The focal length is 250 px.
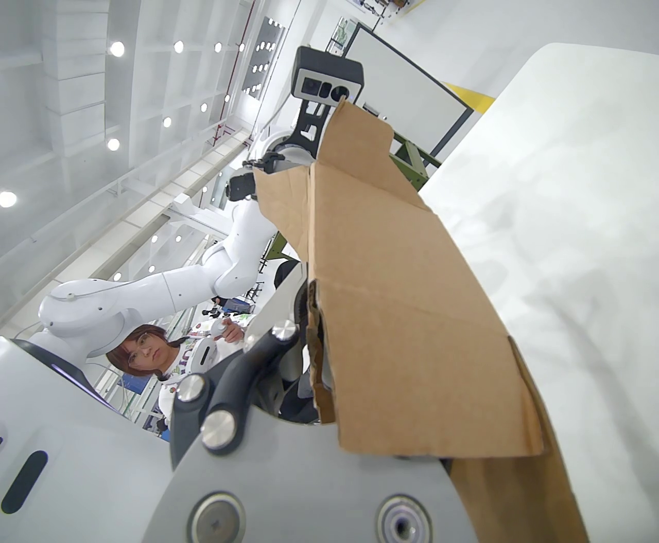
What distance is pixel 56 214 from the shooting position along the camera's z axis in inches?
139.22

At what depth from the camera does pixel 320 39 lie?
4.777 m

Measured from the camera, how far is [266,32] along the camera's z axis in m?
5.188

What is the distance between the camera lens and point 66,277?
3.780 m

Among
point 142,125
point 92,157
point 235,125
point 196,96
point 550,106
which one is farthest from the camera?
point 235,125

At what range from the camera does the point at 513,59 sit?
1.144 metres

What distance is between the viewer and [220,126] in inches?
247.51

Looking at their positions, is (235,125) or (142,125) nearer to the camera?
(142,125)

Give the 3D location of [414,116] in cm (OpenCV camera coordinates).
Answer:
(48.1, -74.3, 124.9)

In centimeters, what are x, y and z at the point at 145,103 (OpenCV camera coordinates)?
(-315.2, -273.9, 411.2)

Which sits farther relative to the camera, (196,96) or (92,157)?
(196,96)

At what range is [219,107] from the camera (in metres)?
6.026

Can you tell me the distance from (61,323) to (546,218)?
0.678 m

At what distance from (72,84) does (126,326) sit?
4.773m

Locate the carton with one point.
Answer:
(401, 318)

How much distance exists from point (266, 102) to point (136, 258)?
4.641m

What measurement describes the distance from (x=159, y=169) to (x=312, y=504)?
662.4 centimetres

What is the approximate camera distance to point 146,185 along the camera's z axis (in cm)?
508.0
